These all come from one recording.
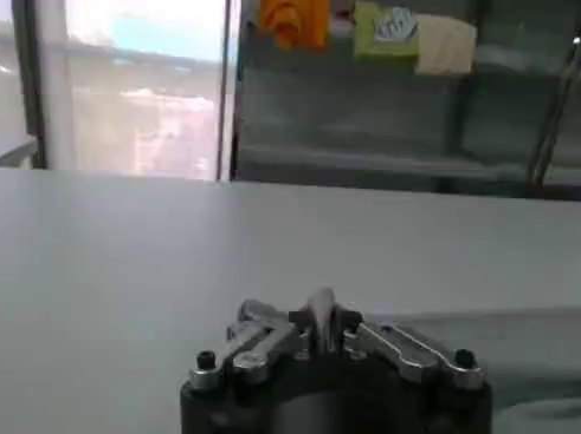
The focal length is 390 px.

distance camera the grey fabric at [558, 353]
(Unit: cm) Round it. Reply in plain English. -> About 27 cm.
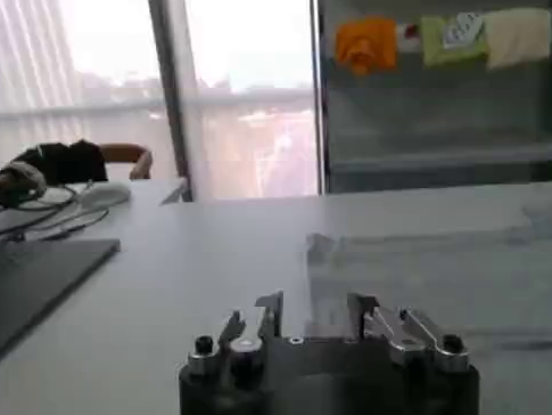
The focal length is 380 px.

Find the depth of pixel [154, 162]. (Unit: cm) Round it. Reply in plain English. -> Close to 197 cm.
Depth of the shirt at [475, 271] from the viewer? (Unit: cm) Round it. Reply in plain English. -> Somewhere near 42 cm.
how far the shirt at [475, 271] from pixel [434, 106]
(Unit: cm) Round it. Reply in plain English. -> I'd say 127 cm.
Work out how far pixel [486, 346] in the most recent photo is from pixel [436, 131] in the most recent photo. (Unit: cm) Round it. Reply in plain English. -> roughly 138 cm
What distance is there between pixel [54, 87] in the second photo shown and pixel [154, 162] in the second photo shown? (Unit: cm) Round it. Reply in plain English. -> 59 cm or so.
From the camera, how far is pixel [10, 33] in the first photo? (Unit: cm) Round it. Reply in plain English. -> The depth is 142 cm.
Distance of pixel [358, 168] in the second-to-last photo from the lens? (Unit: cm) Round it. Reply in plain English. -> The depth is 117 cm.
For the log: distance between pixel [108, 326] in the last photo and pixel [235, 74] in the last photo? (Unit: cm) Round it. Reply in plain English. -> Just about 155 cm.
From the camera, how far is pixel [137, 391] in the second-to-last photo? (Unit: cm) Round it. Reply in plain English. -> 20 cm from the camera.
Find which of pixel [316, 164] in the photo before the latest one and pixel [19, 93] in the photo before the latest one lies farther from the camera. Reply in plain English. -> That would be pixel [19, 93] in the photo before the latest one.
